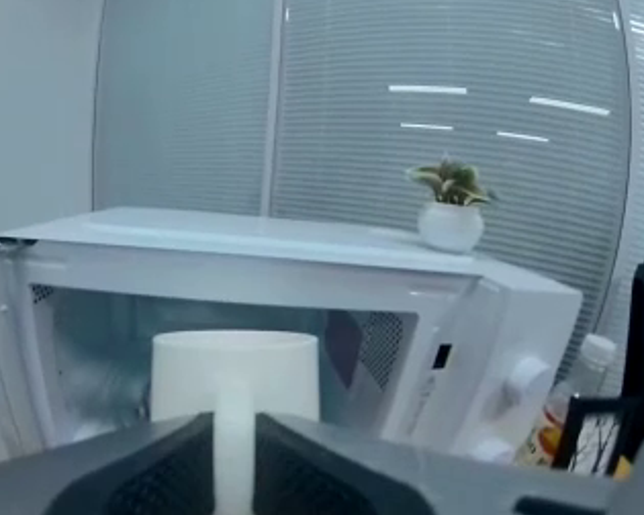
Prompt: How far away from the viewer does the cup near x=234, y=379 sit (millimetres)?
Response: 119

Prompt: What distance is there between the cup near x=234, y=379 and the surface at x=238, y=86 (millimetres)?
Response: 1189

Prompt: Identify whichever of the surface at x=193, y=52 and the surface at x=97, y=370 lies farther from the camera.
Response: surface at x=193, y=52

